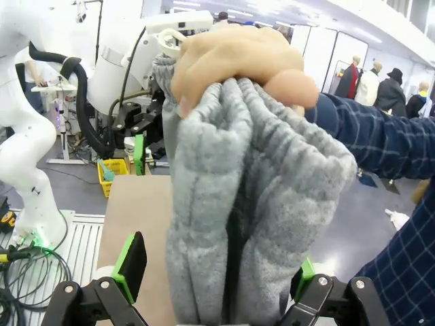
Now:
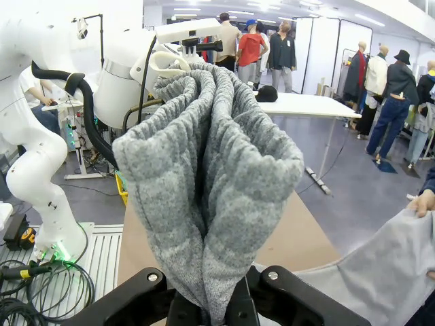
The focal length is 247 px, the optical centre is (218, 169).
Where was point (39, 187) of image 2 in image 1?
[24, 171]
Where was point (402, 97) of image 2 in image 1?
[390, 114]
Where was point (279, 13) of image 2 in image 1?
[277, 17]
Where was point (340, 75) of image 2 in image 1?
[331, 86]
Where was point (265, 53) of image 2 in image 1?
hidden
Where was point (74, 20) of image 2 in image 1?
[74, 3]
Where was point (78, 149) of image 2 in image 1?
[63, 134]
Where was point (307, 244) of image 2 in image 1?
hidden
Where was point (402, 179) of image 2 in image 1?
[382, 194]
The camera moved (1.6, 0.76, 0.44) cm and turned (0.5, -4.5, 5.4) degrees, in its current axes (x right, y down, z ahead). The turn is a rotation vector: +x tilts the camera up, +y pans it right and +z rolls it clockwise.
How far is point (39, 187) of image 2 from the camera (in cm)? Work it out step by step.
In image 1: (24, 171)
Lens distortion: too large to triangulate
Estimated depth ≈ 53.4 cm
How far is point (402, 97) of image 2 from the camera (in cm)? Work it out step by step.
In image 1: (390, 114)
Lens distortion: too large to triangulate
Estimated depth ≈ 245.6 cm
